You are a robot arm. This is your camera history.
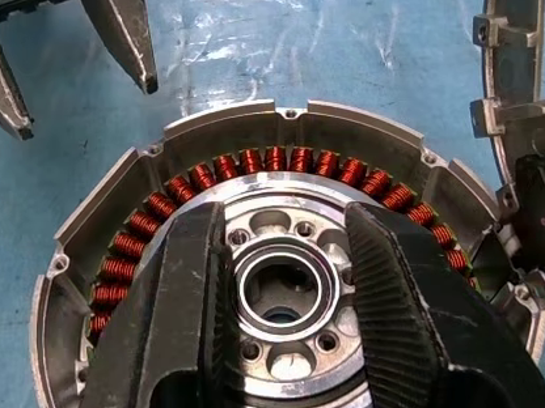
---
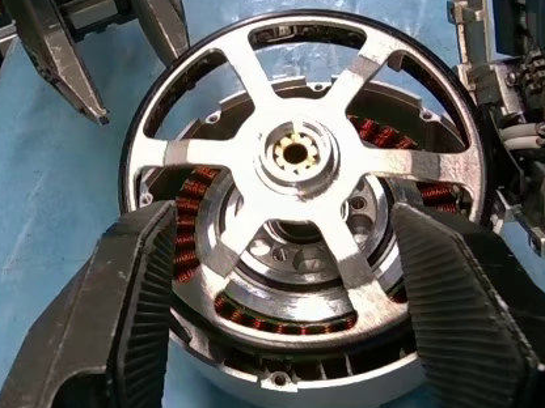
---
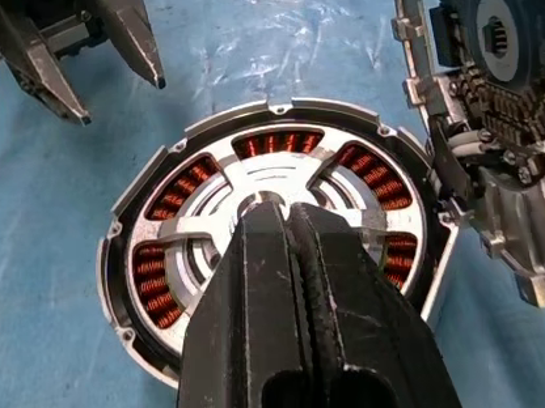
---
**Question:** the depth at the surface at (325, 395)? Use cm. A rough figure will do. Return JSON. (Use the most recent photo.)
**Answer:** {"answer_cm": 6}

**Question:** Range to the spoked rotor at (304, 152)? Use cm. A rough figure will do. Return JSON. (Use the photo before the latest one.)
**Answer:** {"answer_cm": 11}

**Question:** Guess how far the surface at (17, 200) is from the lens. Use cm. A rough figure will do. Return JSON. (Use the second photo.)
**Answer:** {"answer_cm": 20}

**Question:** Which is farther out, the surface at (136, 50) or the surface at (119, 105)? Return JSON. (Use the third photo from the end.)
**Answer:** {"answer": "surface at (119, 105)"}

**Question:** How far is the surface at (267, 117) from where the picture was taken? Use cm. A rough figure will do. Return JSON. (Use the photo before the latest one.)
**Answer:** {"answer_cm": 12}

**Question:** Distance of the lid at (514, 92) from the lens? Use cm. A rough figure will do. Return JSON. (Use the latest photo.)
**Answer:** {"answer_cm": 10}

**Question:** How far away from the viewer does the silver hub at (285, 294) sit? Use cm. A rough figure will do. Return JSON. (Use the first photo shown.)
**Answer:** {"answer_cm": 10}

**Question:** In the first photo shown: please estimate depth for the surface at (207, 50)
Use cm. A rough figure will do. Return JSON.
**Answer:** {"answer_cm": 19}

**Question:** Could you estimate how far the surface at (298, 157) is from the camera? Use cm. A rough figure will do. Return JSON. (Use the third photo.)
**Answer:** {"answer_cm": 15}

